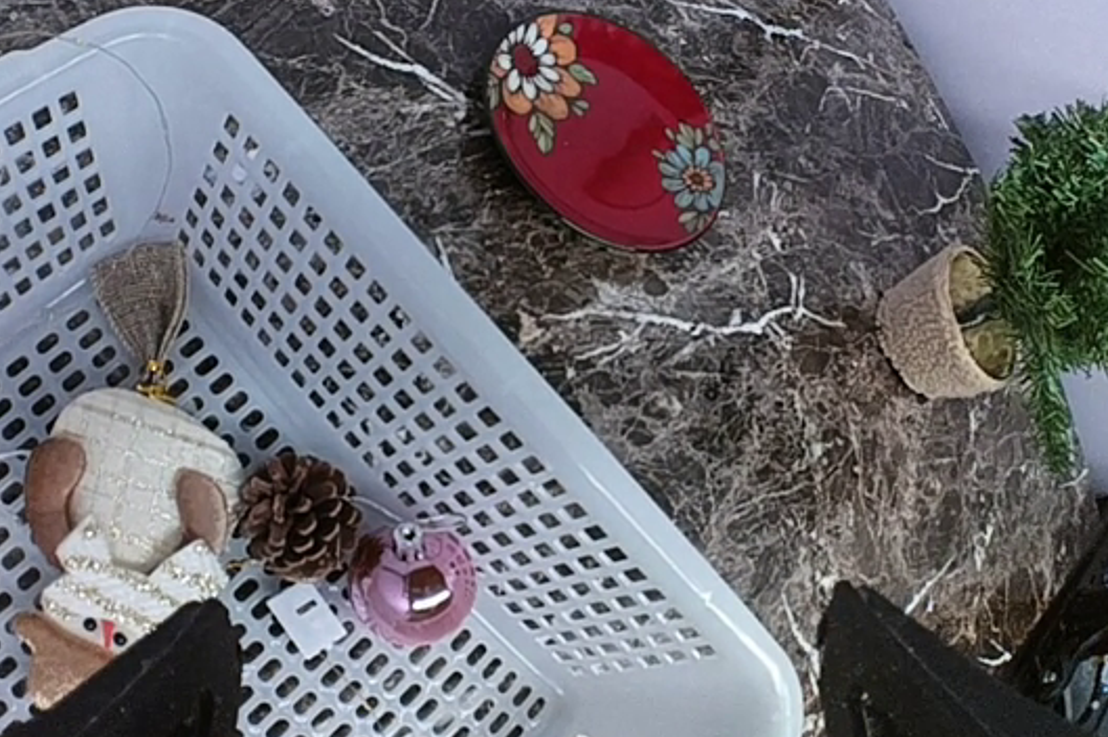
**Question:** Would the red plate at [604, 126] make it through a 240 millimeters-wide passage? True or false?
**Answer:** True

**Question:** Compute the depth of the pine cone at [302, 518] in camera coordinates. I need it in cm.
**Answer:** 22.7 centimeters

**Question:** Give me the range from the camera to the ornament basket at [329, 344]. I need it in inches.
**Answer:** 9.8 inches

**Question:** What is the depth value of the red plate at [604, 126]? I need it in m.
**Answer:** 0.407 meters

